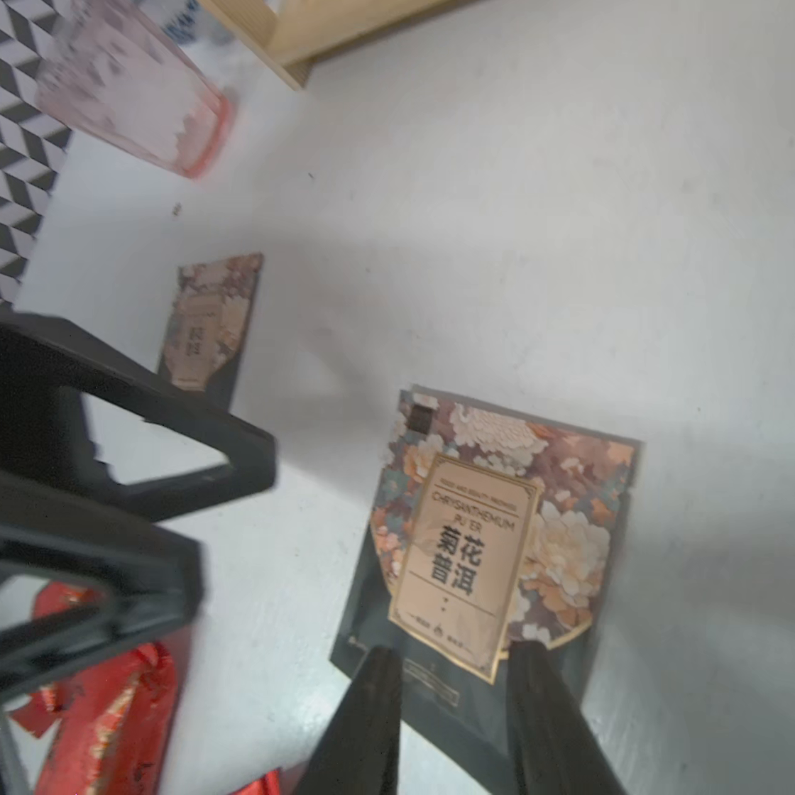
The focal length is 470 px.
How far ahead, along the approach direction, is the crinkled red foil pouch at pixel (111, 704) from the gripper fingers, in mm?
52 mm

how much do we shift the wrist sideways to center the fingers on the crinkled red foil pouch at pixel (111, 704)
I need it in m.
left by 0.122 m

